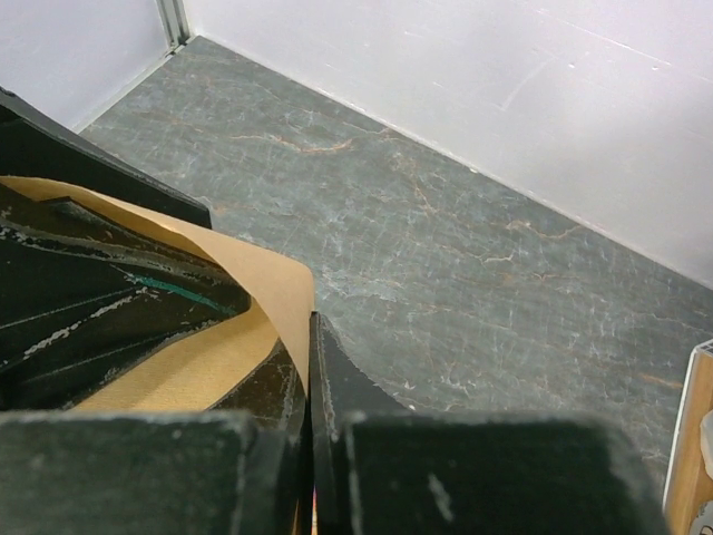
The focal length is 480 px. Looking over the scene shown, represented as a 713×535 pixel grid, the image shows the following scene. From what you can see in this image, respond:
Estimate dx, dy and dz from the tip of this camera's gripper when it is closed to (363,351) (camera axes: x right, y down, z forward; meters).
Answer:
(0.022, 0.081, 0.418)

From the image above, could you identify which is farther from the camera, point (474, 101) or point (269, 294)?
point (474, 101)

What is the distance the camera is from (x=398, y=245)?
2.103ft

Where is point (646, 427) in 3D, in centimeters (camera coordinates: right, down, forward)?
(32.3, 17.9, 56.2)

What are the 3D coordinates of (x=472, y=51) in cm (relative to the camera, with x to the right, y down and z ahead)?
(13.9, -26.0, 59.1)

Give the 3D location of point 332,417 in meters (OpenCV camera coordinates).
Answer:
(-0.004, 0.023, 0.074)

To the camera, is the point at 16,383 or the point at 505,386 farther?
the point at 505,386

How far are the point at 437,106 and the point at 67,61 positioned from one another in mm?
543

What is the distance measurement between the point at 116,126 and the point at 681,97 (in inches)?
28.02

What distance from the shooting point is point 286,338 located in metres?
0.114

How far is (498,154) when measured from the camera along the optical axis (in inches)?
26.89

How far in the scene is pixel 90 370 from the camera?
130 mm

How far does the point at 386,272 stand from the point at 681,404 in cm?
36.8

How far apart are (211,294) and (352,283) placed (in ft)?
1.538

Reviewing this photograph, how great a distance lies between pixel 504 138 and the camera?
2.161 ft

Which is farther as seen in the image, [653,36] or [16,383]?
[653,36]

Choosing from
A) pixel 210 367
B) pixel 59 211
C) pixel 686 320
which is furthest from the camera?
pixel 686 320

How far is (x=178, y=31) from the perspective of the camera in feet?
2.652

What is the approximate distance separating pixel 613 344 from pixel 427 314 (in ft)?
0.745

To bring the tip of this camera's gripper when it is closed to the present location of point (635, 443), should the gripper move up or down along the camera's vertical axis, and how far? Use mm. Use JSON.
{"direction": "down", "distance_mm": 176}

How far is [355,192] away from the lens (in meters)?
0.675

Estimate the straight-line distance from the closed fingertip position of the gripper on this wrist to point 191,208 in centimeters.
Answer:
6.4

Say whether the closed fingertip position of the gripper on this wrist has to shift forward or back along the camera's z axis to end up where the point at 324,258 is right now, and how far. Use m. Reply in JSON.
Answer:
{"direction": "forward", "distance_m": 0.472}

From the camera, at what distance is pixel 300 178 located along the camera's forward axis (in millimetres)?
677

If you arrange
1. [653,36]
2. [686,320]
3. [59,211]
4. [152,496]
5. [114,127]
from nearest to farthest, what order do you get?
[152,496] < [59,211] < [653,36] < [686,320] < [114,127]

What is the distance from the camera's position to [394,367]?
1.844ft

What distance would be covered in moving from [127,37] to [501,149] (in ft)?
2.001
